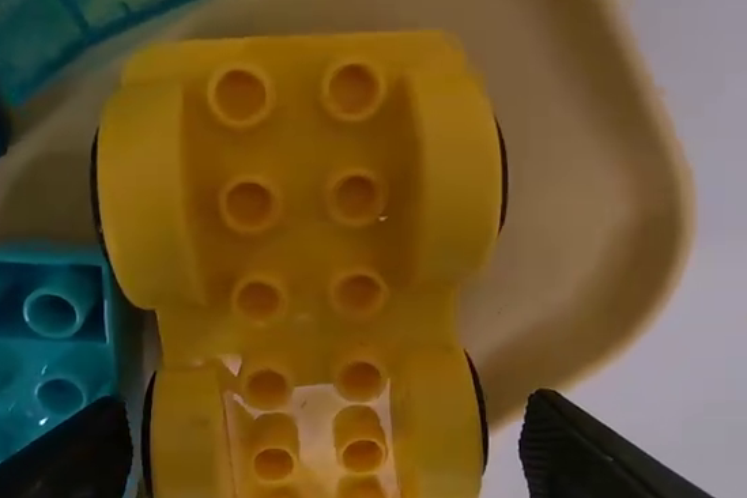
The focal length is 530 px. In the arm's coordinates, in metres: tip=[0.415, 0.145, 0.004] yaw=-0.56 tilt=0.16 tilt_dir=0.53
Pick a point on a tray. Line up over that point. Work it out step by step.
Tray: at (668, 191)
Going straight down, the gripper lands at: (326, 423)
Error right in the picture ≈ 0.067 m
Error up in the picture ≈ 0.038 m
Picture right, in the arm's axes = (cos(yaw), sin(yaw)) = (cos(-0.56), sin(-0.56)) = (0.847, -0.531)
Picture up, in the arm's axes = (-sin(yaw), cos(yaw)) = (0.531, 0.847)
Move = error right · picture right + error up · picture up = 0.067 · (0.847, -0.531) + 0.038 · (0.531, 0.847) = (0.077, -0.003) m
New position = tip + move = (0.415, 0.145) + (0.077, -0.003) = (0.492, 0.142) m
Length of the move = √(0.077² + (-0.003)²) = 0.077 m
Lined up before the move (within 0.02 m)? 0.077 ≥ 0.02, so no
